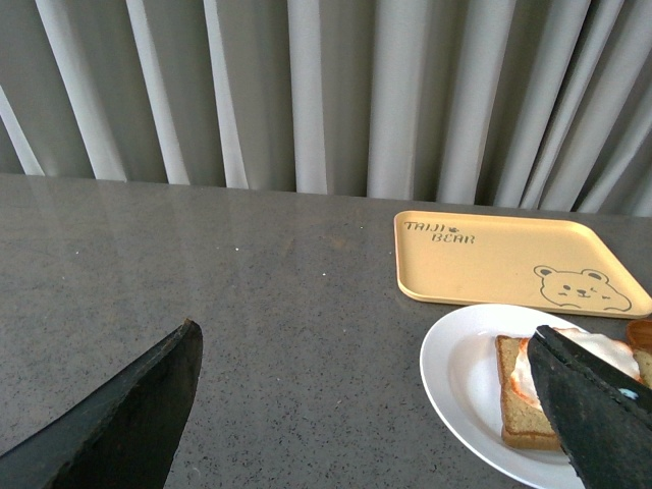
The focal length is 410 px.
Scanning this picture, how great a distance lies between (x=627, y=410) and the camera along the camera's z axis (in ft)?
0.233

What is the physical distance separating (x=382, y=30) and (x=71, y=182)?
653 millimetres

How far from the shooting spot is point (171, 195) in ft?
2.477

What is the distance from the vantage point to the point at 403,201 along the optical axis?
740 mm

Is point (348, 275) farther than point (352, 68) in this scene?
No

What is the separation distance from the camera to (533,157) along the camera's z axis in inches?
25.82

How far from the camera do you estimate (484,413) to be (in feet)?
1.179

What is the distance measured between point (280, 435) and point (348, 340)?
12.8cm

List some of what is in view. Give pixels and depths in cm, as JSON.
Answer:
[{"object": "bench", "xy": [286, 307], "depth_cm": 48.1}, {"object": "plate", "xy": [458, 368], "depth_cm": 39.0}, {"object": "curtain", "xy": [326, 92], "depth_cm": 62.2}]

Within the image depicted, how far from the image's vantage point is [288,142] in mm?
714

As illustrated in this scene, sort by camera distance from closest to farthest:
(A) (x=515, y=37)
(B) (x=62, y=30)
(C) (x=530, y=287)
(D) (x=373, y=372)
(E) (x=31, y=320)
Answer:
(D) (x=373, y=372), (E) (x=31, y=320), (C) (x=530, y=287), (A) (x=515, y=37), (B) (x=62, y=30)

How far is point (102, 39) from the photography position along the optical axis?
65.4 cm

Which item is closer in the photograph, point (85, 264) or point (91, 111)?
point (85, 264)

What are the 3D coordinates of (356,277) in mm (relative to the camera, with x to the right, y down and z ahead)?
(40, 36, 534)

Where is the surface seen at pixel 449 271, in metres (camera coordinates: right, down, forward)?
(0.166, 0.029, 0.544)

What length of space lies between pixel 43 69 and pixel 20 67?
1.22 inches

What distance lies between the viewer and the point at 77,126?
76.3 cm

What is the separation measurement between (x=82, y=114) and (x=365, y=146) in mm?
498
